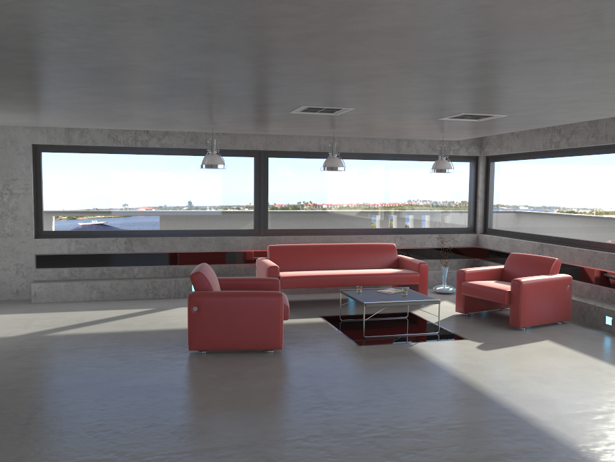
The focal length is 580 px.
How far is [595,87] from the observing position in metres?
4.70

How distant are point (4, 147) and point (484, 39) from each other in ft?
26.6

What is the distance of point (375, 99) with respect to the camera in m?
5.41

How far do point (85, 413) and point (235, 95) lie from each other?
2.98 m

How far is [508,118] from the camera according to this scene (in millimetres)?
6753

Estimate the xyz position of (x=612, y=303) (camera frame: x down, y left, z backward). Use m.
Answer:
(0.98, -4.14, -7.97)

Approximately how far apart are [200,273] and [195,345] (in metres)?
0.78

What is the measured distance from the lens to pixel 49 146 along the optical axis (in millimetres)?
9251

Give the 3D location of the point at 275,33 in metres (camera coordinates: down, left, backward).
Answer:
(-1.06, 0.17, -3.14)

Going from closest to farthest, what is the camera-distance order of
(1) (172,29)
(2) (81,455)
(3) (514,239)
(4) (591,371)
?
(1) (172,29) → (2) (81,455) → (4) (591,371) → (3) (514,239)

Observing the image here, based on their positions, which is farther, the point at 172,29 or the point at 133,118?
the point at 133,118

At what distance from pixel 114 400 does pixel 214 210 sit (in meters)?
5.45

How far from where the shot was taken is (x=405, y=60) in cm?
377

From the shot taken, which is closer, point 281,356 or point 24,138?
point 281,356

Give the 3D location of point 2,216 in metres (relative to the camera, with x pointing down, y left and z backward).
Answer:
(-0.23, 4.77, -9.08)

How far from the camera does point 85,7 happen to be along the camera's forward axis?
2.71 m

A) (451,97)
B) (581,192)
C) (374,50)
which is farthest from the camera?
(581,192)

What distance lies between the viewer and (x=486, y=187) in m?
11.2

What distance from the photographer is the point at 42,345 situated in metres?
6.60

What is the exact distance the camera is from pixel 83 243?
30.9 ft

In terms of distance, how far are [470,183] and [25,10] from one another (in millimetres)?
9648

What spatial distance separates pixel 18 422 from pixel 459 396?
3619mm

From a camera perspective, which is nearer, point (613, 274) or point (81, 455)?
point (81, 455)
